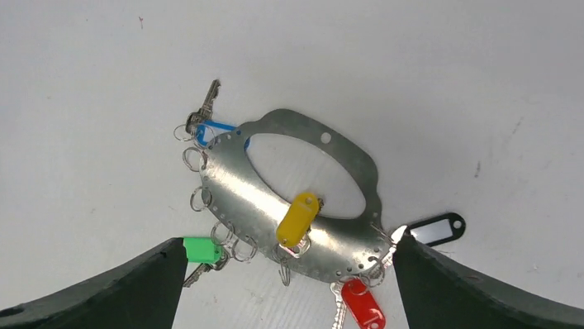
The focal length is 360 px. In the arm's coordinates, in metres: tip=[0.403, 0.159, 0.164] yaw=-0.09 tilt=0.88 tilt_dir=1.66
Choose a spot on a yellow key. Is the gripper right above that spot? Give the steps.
Yellow key: at (303, 211)
Spot straight below the gripper: (330, 218)
Offset right in the picture ~ -0.022 m
Offset up in the picture ~ 0.006 m
Picture right, in the arm's axes = (cos(yaw), sin(yaw)) = (cos(-0.09), sin(-0.09)) = (0.996, -0.090)
Picture up, in the arm's axes = (-sin(yaw), cos(yaw)) = (0.090, 0.996)
Move = offset right * picture right + offset up * picture up = -0.022 * (0.996, -0.090) + 0.006 * (0.090, 0.996) = (-0.021, 0.008) m
New position = tip + move = (0.403, 0.159) + (-0.021, 0.008) = (0.382, 0.167) m
Length of the move = sqrt((-0.021)**2 + 0.008**2) = 0.022 m
Lined up (within 0.02 m)? 0.022 >= 0.02, so no
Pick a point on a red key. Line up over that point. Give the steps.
Red key: at (357, 295)
Spot straight below the gripper: (330, 218)
Offset right in the picture ~ 0.023 m
Offset up in the picture ~ -0.062 m
Picture right, in the arm's axes = (cos(yaw), sin(yaw)) = (cos(-0.09), sin(-0.09)) = (0.996, -0.090)
Picture up, in the arm's axes = (-sin(yaw), cos(yaw)) = (0.090, 0.996)
Move = offset right * picture right + offset up * picture up = 0.023 * (0.996, -0.090) + (-0.062) * (0.090, 0.996) = (0.017, -0.064) m
New position = tip + move = (0.403, 0.159) + (0.017, -0.064) = (0.420, 0.095) m
Length of the move = sqrt(0.017**2 + (-0.064)**2) = 0.066 m
Lined up to begin with (within 0.02 m)? 0.066 >= 0.02, so no
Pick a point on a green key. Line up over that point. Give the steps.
Green key: at (203, 252)
Spot straight below the gripper: (330, 218)
Offset right in the picture ~ -0.113 m
Offset up in the picture ~ -0.032 m
Picture right, in the arm's axes = (cos(yaw), sin(yaw)) = (cos(-0.09), sin(-0.09)) = (0.996, -0.090)
Picture up, in the arm's axes = (-sin(yaw), cos(yaw)) = (0.090, 0.996)
Move = offset right * picture right + offset up * picture up = -0.113 * (0.996, -0.090) + (-0.032) * (0.090, 0.996) = (-0.115, -0.022) m
New position = tip + move = (0.403, 0.159) + (-0.115, -0.022) = (0.288, 0.137) m
Length of the move = sqrt((-0.115)**2 + (-0.022)**2) = 0.117 m
Lined up to begin with (within 0.02 m)? 0.117 >= 0.02, so no
